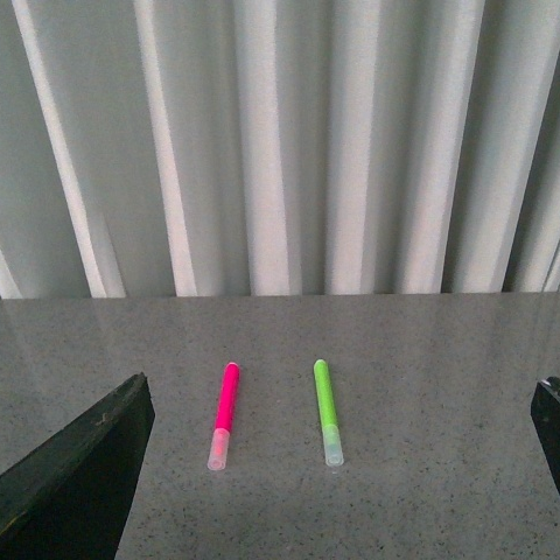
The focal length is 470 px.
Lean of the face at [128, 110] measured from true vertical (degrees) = 3
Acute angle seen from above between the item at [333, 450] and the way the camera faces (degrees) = 0
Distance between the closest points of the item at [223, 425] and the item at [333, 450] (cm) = 8.3
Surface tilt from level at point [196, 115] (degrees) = 87
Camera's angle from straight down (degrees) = 62
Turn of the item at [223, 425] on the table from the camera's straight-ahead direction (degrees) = 2
